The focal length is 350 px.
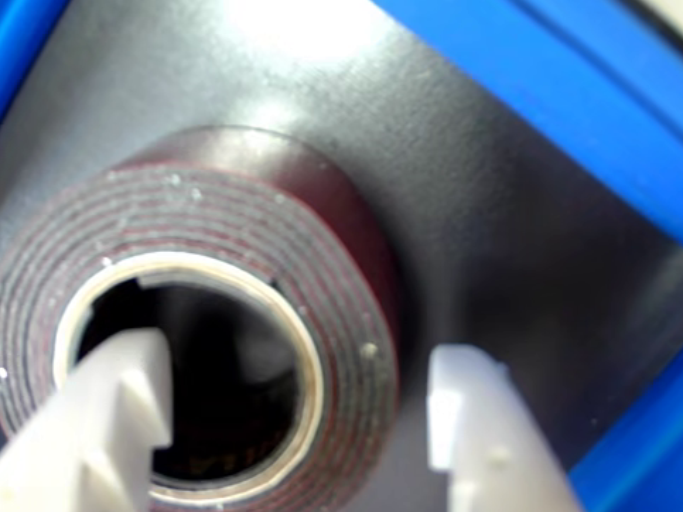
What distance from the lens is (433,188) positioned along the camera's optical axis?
121 millimetres

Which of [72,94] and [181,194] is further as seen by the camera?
[72,94]

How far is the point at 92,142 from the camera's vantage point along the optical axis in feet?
0.45

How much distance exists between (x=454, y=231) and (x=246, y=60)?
3.59 inches

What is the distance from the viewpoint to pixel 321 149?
0.12 metres

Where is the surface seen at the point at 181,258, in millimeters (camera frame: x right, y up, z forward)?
(-42, -1, 98)

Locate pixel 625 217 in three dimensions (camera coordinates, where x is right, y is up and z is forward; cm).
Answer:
(9.8, 1.3, 11.2)

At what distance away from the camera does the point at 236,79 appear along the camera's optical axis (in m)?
0.13

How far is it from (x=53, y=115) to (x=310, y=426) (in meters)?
0.14

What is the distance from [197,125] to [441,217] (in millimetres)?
91

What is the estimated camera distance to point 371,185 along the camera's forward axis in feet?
0.41

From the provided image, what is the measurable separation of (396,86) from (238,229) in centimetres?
7.1

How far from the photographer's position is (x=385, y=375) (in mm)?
97

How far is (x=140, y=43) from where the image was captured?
129 mm

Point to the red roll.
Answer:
(214, 367)

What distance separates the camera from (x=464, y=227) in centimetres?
12.1
